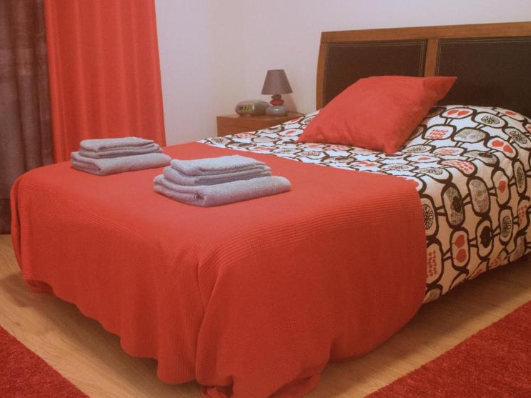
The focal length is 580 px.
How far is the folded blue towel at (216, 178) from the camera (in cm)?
195.5
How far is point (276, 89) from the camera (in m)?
3.973
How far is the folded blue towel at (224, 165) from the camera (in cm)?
197.6
